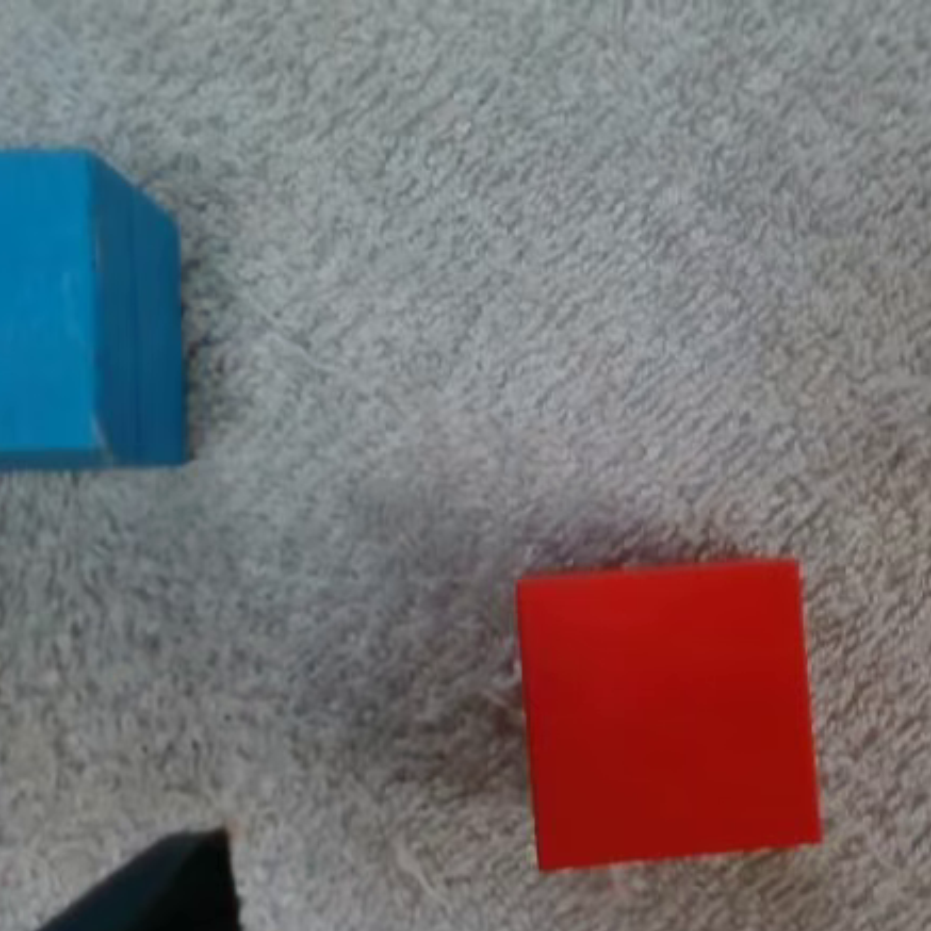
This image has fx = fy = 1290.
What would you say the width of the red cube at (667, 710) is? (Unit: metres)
0.040 metres

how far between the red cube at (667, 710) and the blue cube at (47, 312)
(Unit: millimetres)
93 millimetres

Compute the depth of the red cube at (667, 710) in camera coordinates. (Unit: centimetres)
17.9 centimetres

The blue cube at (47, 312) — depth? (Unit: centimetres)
15.5 centimetres

